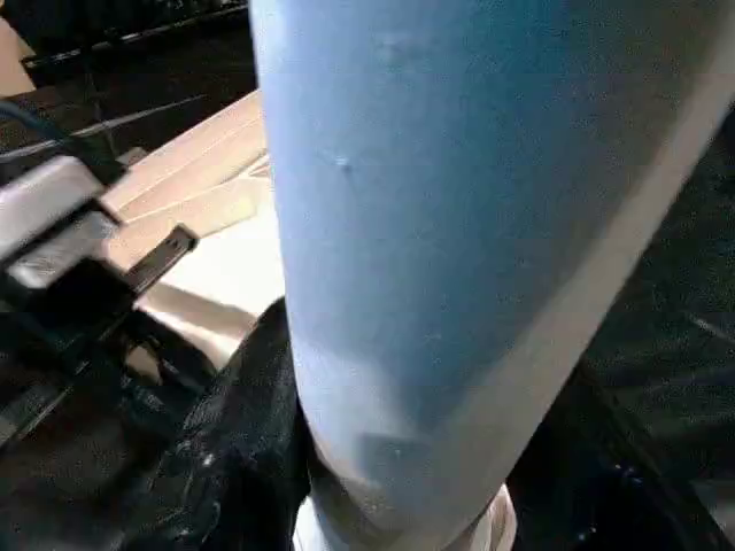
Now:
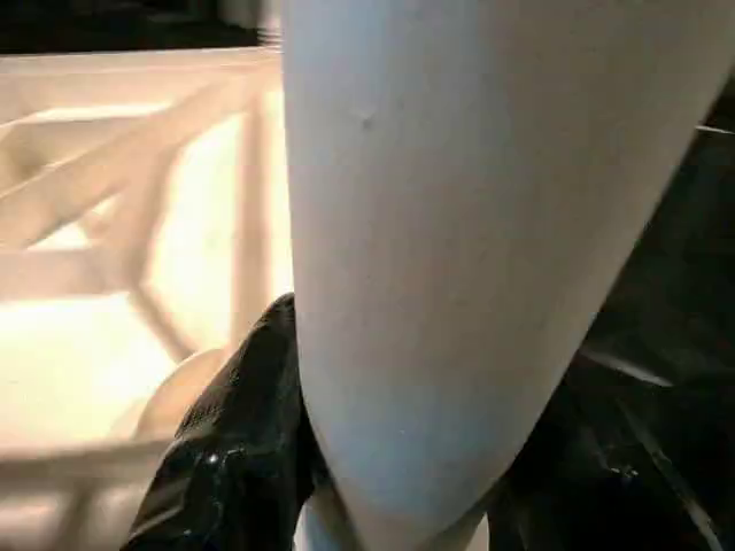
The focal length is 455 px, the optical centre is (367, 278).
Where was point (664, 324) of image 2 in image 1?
out of view
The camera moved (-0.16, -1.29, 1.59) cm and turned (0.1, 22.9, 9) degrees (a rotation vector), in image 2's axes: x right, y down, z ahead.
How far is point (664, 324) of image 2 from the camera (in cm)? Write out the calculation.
Match in image 1: out of view, so can't triangulate
Depth by eye ≈ 26.5 cm
